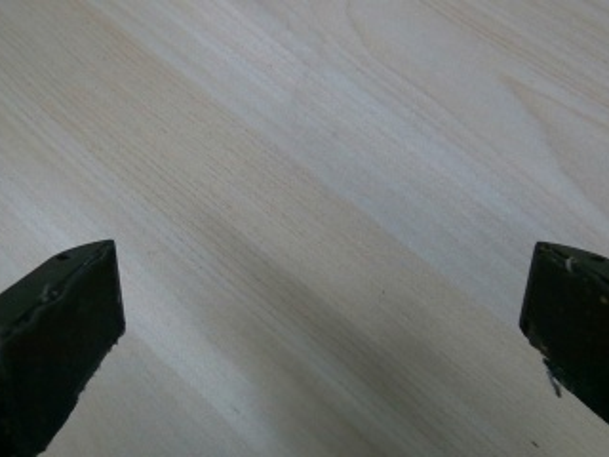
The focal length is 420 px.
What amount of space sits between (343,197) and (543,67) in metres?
0.09

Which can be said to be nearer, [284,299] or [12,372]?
[12,372]

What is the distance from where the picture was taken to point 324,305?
13.8cm

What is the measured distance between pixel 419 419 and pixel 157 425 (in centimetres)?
8.5

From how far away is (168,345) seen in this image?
0.14 metres

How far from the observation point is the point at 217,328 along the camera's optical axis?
0.454ft

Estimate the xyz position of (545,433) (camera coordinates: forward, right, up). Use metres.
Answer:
(0.128, 0.073, -0.062)

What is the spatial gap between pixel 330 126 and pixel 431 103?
3.7 cm

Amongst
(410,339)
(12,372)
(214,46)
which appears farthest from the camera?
(214,46)

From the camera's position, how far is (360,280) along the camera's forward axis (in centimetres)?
13.9

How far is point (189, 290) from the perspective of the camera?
0.463 ft

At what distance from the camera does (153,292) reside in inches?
5.57

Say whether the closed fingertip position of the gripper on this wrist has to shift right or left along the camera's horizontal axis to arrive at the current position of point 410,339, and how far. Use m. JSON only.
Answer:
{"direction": "right", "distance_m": 0.031}

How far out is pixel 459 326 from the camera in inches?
5.32

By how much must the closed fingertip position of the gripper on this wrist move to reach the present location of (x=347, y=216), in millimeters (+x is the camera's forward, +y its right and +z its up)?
(31, 11, 11)

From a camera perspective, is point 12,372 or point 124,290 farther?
point 124,290

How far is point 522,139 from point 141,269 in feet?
0.46

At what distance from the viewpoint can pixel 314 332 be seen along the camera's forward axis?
13.7 centimetres

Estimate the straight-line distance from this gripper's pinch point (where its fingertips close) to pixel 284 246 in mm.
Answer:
32

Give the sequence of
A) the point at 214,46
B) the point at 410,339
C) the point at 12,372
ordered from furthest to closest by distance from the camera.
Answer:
the point at 214,46
the point at 410,339
the point at 12,372

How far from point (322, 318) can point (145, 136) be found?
0.306 ft

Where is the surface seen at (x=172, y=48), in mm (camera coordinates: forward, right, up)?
(158, -52, 70)

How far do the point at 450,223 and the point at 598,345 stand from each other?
74 mm

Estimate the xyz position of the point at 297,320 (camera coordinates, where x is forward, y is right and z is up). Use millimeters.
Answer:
(138, -2, -31)

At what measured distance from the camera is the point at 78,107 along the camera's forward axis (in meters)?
0.16

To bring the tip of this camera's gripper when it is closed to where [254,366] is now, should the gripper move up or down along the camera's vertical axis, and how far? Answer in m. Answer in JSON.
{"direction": "down", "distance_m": 0.039}
